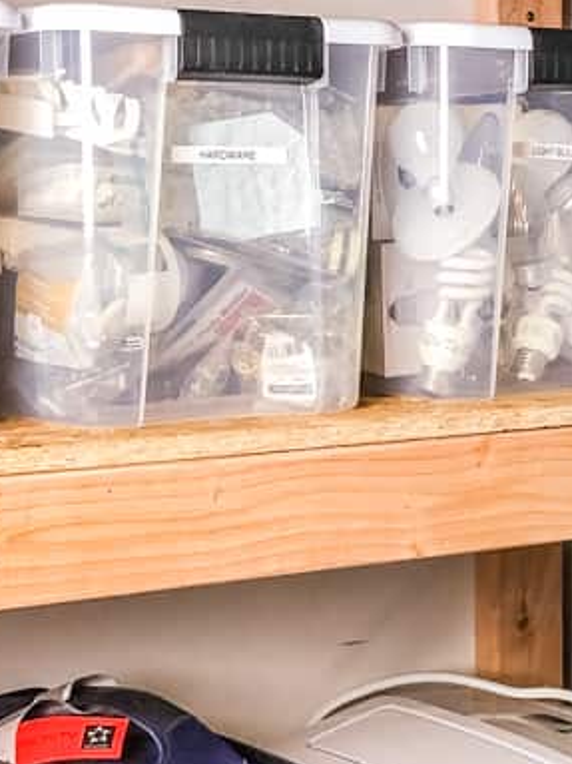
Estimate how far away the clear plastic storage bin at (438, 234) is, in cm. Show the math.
Edge pixels: (458, 23), (421, 399)
True size ≈ 29.5 cm
Size in the image = √((458 − 421)² + (399 − 23)²) = 378 px
Focal length ≈ 2210 px
Depth = focal length × true size / size in the image = 2210 × 29.5 / 378 = 172.5 cm
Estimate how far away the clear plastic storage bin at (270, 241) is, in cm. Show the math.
Edge pixels: (286, 15), (244, 415)
True size ≈ 29.6 cm
Size in the image = √((286 − 244)² + (415 − 15)²) = 402 px
Depth = focal length × true size / size in the image = 2210 × 29.6 / 402 = 162.7 cm
